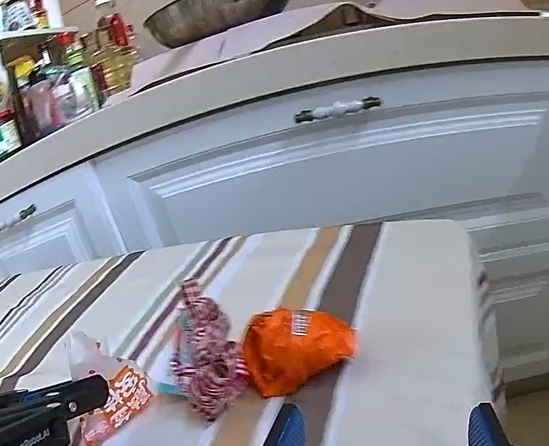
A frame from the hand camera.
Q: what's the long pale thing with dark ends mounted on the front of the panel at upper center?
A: a drawer or cabinet handle
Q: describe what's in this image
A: A kitchen scene with a striped cloth-covered table holding an orange packet, a red-and-white twisted cloth-like item and a clear and orange bag, with pale cabinets, a bowl-shaped pan and bottles behind.
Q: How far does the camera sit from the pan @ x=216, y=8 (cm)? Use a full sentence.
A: The range from the camera to the pan @ x=216, y=8 is 73.6 centimetres.
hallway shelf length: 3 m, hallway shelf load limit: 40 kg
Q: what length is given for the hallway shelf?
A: The hallway shelf is given as 3 m long.
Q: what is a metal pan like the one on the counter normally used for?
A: It's normally used for cooking food.
